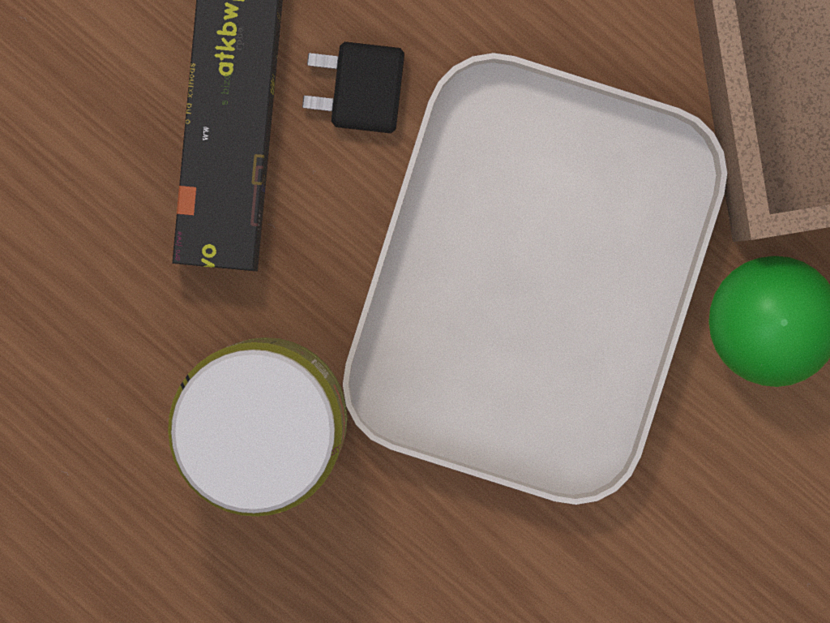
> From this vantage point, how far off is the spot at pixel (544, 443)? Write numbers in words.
one hundred thirty-six centimetres
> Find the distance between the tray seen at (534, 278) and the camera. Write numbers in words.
one hundred thirty-five centimetres
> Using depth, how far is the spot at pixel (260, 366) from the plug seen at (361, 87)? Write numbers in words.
eighteen centimetres
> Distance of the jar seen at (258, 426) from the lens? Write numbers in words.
one hundred twenty-four centimetres
